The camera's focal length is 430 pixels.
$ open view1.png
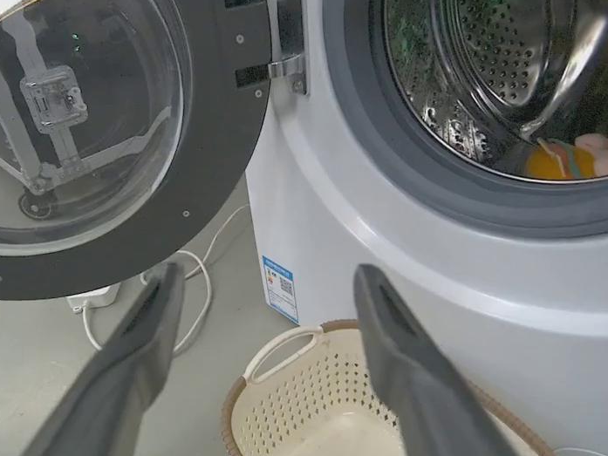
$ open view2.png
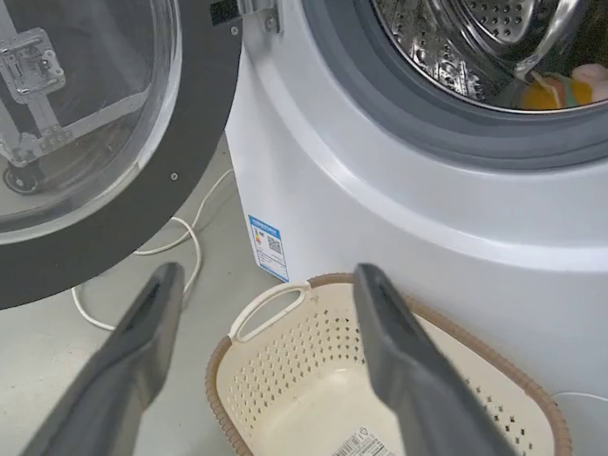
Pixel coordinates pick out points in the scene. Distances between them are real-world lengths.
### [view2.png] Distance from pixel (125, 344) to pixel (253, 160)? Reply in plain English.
roughly 19.7 inches

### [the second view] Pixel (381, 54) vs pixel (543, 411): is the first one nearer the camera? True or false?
False

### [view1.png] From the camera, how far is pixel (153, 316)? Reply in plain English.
Roughly 3.4 inches.

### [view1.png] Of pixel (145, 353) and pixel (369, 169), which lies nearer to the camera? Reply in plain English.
Pixel (145, 353) is closer.

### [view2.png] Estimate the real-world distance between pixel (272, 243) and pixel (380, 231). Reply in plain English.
They're about 8.8 inches apart.

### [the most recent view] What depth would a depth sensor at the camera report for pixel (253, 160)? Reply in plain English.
About 22.3 inches.

